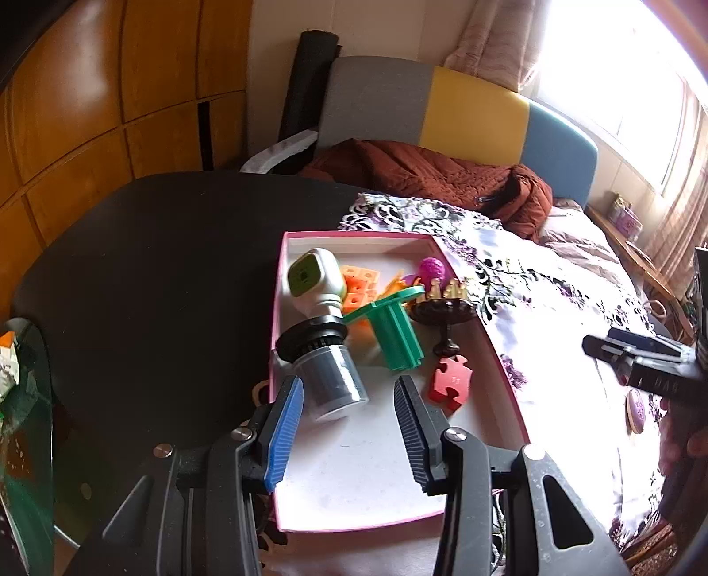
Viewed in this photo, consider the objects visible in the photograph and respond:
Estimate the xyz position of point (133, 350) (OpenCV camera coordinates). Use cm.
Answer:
(-21.7, 4.1, 21.1)

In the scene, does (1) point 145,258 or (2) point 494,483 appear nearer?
(2) point 494,483

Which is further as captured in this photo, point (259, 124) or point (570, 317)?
point (259, 124)

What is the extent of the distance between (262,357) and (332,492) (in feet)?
0.416

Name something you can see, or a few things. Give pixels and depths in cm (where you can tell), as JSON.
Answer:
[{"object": "pink-rimmed box", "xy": [479, 376], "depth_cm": 22.8}, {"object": "dark stand", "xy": [445, 313], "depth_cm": 22.4}, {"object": "grey cylinder", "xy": [330, 381], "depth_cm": 17.7}, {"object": "round pinkish disc", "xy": [637, 410]}, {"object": "purple ball", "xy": [432, 268], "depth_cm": 26.4}, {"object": "black table", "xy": [155, 266], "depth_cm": 29.4}]

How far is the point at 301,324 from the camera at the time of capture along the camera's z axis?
191 mm

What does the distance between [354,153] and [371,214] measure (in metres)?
0.462

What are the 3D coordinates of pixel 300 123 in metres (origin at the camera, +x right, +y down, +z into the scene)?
(-0.192, -0.749, 0.898)

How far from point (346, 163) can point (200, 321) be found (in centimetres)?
67.0

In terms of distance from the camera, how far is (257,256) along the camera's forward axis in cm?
31.9

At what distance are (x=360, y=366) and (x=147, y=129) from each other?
0.987 metres

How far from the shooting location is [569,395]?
8.82 inches

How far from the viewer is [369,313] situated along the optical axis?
0.211 metres

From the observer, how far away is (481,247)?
39.1cm

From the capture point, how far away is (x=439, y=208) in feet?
1.405

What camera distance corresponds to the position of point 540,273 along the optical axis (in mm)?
374

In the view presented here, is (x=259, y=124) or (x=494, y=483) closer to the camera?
(x=494, y=483)

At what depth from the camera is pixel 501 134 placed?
70.2cm
